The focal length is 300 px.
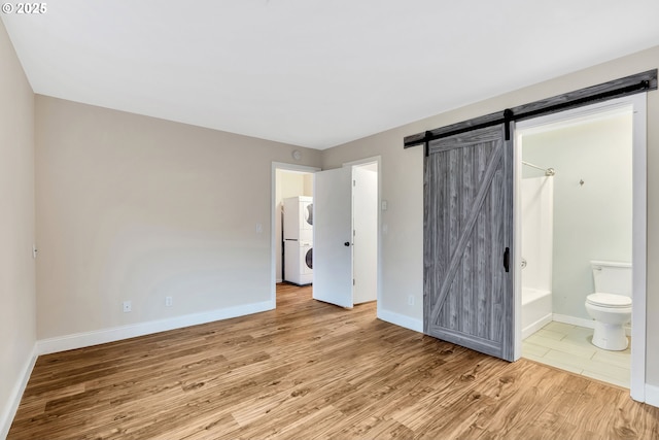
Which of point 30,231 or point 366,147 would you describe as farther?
point 366,147

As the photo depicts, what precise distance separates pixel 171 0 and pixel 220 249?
9.25 ft

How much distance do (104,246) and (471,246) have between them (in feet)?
12.3

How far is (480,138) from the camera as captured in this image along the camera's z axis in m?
2.92

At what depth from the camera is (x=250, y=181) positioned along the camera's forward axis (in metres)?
4.16

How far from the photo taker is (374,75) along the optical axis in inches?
97.0

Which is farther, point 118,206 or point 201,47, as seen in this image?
point 118,206

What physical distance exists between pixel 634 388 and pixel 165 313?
4269 mm

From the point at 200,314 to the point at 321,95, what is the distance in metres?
2.93

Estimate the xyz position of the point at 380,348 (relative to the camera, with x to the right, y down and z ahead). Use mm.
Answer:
(509, 1284, 3021)

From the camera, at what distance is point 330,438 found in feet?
5.79

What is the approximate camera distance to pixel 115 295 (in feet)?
10.5

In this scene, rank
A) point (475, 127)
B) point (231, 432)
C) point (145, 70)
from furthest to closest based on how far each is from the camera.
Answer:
point (475, 127), point (145, 70), point (231, 432)

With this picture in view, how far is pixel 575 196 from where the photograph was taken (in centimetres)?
371

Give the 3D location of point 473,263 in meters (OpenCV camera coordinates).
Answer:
(1.42, 0.43, 3.00)

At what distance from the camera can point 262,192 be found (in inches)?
168

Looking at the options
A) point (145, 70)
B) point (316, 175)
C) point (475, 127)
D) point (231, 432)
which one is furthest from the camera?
point (316, 175)

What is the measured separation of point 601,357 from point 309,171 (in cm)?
409

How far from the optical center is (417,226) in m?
3.51

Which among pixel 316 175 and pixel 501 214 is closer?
pixel 501 214

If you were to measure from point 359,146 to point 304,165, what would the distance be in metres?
0.96

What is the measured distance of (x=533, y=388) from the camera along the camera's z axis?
229 centimetres

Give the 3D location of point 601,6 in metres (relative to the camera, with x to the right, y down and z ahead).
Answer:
(1.49, -1.17, 1.66)
